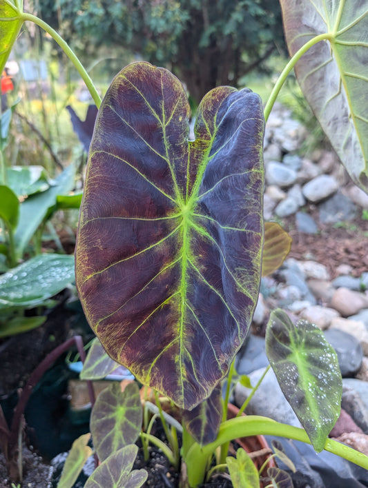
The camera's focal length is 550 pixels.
The gray stone at pixel 266,399 and the heart-shaped leaf at pixel 172,231 differ in depth, and the closer of them is the heart-shaped leaf.
The camera's distance to the small green leaf at pixel 306,373 comes out to 550 mm.
Along the camera's viewing axis, the light green stem at pixel 67,52 is 523 mm out.
